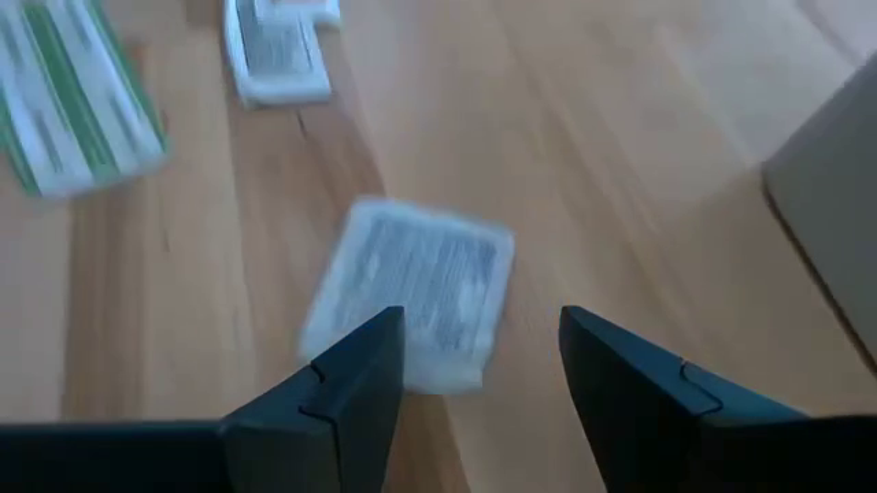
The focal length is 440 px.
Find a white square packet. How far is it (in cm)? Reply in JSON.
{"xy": [413, 291], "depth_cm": 12.8}
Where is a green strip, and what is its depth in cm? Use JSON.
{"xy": [76, 102], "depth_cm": 14.0}
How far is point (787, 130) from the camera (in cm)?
17.9
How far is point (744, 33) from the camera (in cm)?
20.6
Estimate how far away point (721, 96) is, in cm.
18.4
